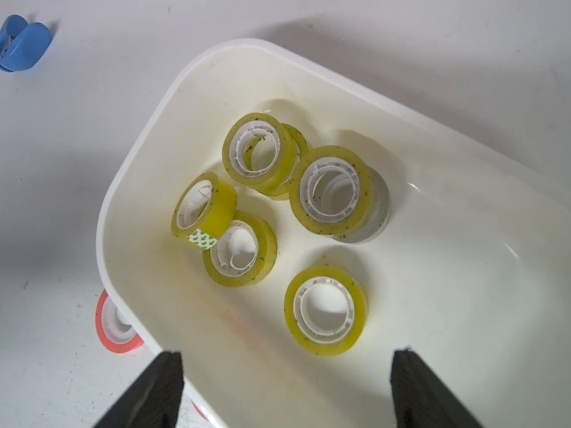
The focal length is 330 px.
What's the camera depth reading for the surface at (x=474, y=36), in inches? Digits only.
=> 8.2
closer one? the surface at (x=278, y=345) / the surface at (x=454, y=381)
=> surface at (x=454, y=381)
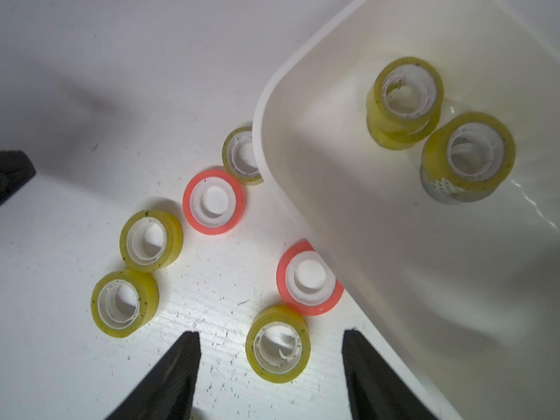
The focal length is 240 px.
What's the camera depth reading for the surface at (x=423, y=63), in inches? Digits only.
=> 6.4
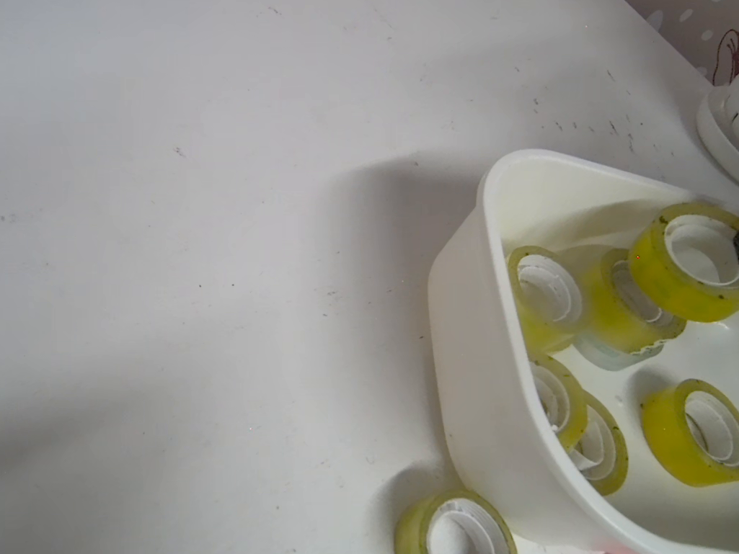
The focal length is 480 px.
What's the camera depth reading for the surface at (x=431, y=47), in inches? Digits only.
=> 16.2
